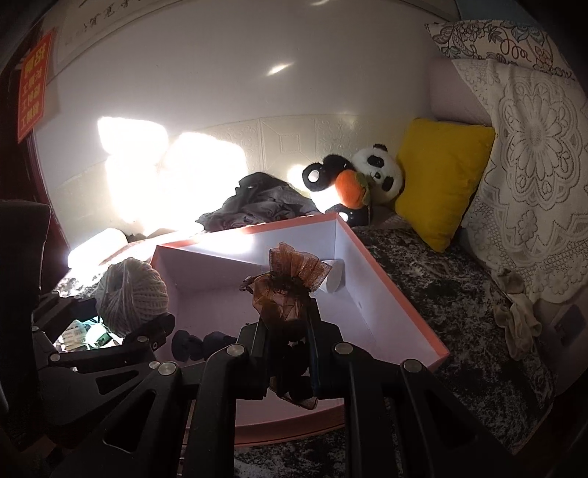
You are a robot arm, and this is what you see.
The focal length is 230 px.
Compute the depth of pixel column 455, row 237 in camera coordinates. 19.3 inches
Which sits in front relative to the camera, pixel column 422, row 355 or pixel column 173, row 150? Pixel column 422, row 355
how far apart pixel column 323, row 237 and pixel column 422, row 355 10.8 inches
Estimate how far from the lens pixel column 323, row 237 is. 16.4 inches
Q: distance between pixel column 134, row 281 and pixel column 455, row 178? 24.4 inches
